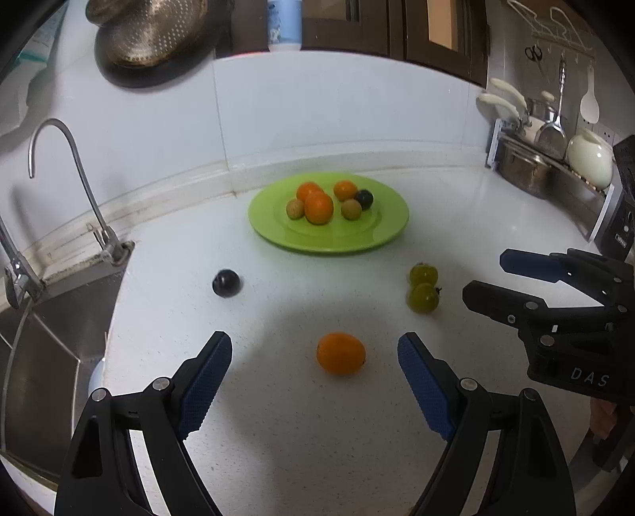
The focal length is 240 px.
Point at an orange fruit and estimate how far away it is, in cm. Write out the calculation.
Location: (340, 353)
Endpoints: (316, 353), (365, 353)
Size in pixels = 365 - 316 = 49 px
Physical size ~ 3.5 cm
Depth = focal length * physical size / size in pixels = 240 * 3.5 / 49 = 17.1 cm
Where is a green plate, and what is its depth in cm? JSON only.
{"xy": [378, 224], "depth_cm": 30.1}
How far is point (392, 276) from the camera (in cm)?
24.6
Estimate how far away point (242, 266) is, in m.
0.264
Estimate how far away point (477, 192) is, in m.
0.420
